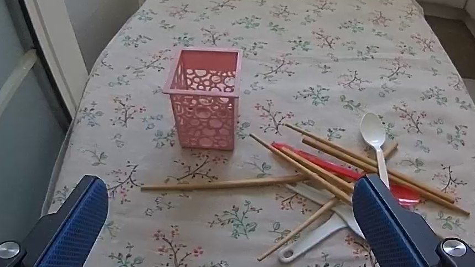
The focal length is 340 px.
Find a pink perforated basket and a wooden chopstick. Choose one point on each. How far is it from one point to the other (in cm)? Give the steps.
Pink perforated basket: at (212, 92), depth ≈ 34.1 cm
Wooden chopstick: at (329, 204), depth ≈ 34.1 cm
Gap in the image plane ≈ 17.4 cm
Depth gap = 34.1 - 34.1 = 0.0 cm
Total distance = √(gap in the image plane² + depth gap²) = √(17.4² + 0.0²) = 17.4 cm
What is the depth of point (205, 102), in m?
0.355
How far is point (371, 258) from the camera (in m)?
0.302
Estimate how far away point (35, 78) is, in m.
0.365
